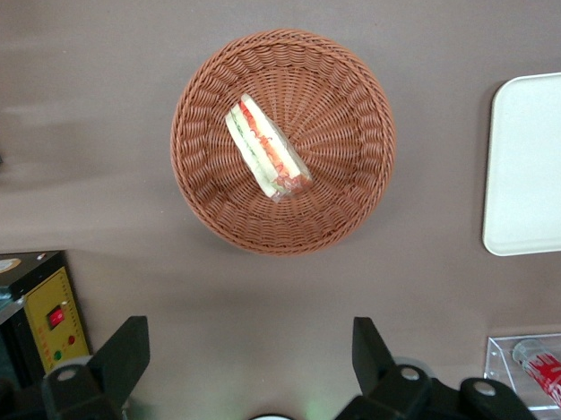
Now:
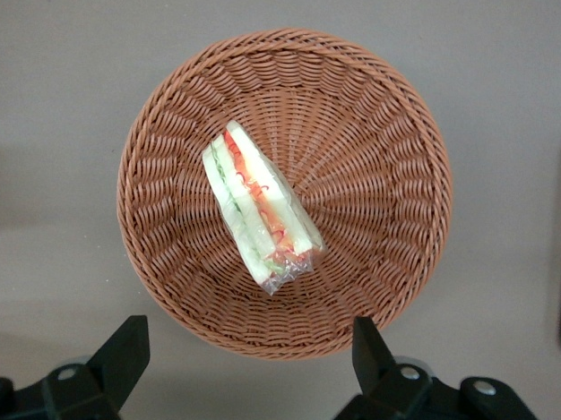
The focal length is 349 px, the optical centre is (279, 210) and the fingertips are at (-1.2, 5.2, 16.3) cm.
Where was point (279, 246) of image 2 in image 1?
[280, 173]
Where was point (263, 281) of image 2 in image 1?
[272, 195]
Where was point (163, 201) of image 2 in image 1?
[199, 153]
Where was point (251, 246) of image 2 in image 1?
[263, 175]
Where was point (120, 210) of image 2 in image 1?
[173, 159]
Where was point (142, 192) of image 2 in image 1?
[186, 146]
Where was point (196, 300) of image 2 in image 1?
[226, 219]
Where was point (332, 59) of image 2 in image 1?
[310, 49]
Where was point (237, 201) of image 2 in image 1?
[252, 149]
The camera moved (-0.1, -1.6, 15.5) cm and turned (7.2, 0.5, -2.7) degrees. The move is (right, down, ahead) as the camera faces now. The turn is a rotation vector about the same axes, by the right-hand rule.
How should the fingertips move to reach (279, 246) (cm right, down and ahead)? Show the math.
In image 1: (280, 173)
Lens distortion: small
With the camera's turn undone = (280, 173) rotated by (-7.2, -0.5, 2.7) degrees = (278, 217)
Shift in y = 217 - 246 = -29 px
Pixels from centre = 217 - 210 = 7 px
Depth = (focal length * move down - pixels from centre * move ahead) / shift = (349 * (-1.6) - 7 * 15.5) / (-29) = (-558.4 - 108.5) / (-29) = -666.9 / (-29) = 23.0 cm
Right of the camera = (x - centre x) * depth / focal length = (279 - 279) * 23.0 / 349 = 0.0 cm
Down from the camera = (y - centre y) * depth / focal length = (246 - 210) * 23.0 / 349 = 2.4 cm
From the fingertips = (right, down, depth) - fingertips = (0.0, 2.4, 23.0) - (-1.2, 5.2, 16.3) = (1.2, -2.8, 6.7) cm
Between the fingers? no
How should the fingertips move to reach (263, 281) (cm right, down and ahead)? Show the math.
In image 1: (272, 195)
Lens distortion: small
With the camera's turn undone = (272, 195) rotated by (-7.2, -0.5, 2.7) degrees = (269, 239)
Shift in y = 239 - 281 = -42 px
Pixels from centre = 239 - 210 = 29 px
Depth = (focal length * move down - pixels from centre * move ahead) / shift = (349 * (-1.6) - 29 * 15.5) / (-42) = (-558.4 - 449.5) / (-42) = -1007.9 / (-42) = 24.0 cm
Right of the camera = (x - centre x) * depth / focal length = (263 - 279) * 24.0 / 349 = -1.1 cm
Down from the camera = (y - centre y) * depth / focal length = (281 - 210) * 24.0 / 349 = 4.9 cm
From the fingertips = (right, down, depth) - fingertips = (-1.1, 4.9, 24.0) - (-1.2, 5.2, 16.3) = (0.1, -0.3, 7.7) cm
Between the fingers? no
